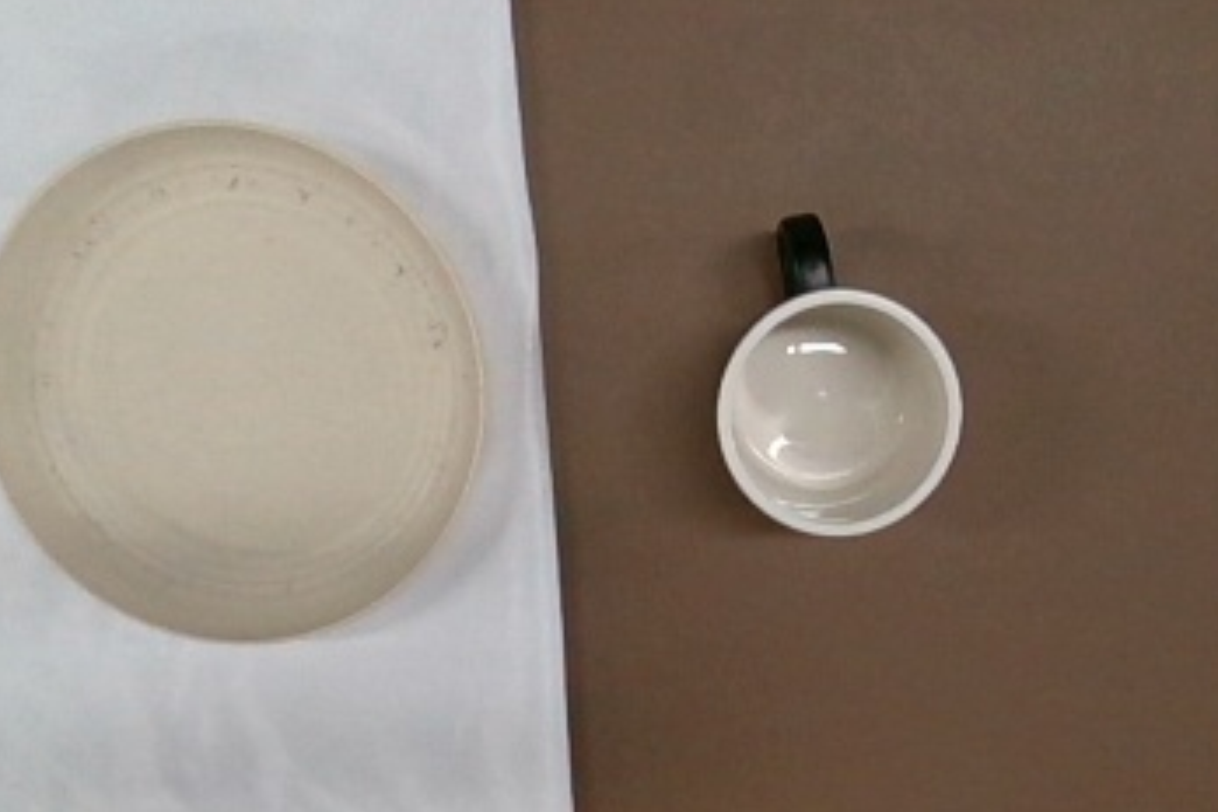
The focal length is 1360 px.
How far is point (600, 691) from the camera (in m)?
0.641
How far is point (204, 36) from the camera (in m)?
0.579
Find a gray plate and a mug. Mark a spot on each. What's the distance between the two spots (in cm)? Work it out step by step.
Gray plate: at (232, 376), depth ≈ 60.5 cm
Mug: at (841, 418), depth ≈ 60.6 cm
Difference across the image ≈ 27.3 cm
Depth difference = 60.6 - 60.5 = 0.1 cm
Distance = √(difference across the image² + depth difference²) = √(27.3² + 0.1²) = 27.3 cm
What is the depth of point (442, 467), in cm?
60.9
